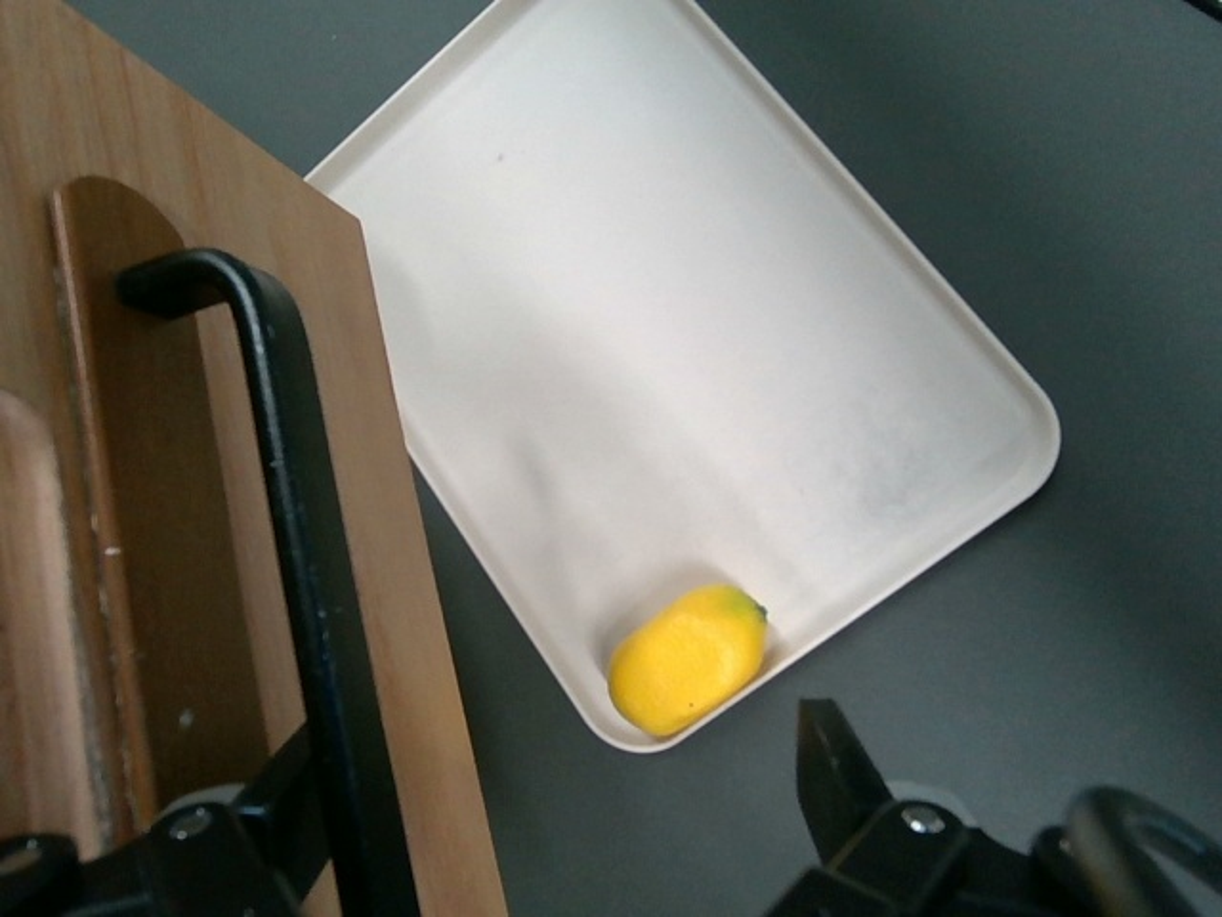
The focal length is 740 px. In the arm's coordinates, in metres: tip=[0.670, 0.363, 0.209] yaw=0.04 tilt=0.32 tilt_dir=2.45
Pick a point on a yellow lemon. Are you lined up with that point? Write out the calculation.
Yellow lemon: at (697, 650)
Spot straight below the gripper: (700, 606)
Gap right in the picture ≈ -0.001 m
Gap up in the picture ≈ -0.019 m
Picture right, in the arm's axes = (cos(yaw), sin(yaw)) = (cos(0.04), sin(0.04)) = (0.999, 0.040)
Picture up, in the arm's axes = (-sin(yaw), cos(yaw)) = (-0.040, 0.999)
Move = gap right * picture right + gap up * picture up = -0.001 * (0.999, 0.040) + (-0.019) * (-0.040, 0.999) = (0.000, -0.019) m
Goal = tip + move = (0.670, 0.363) + (0.000, -0.019) = (0.670, 0.344) m
Length of the move = sqrt(0.000^2 + (-0.019)^2) = 0.019 m
Lined up (within 0.02 m)? 0.019 < 0.02, so yes
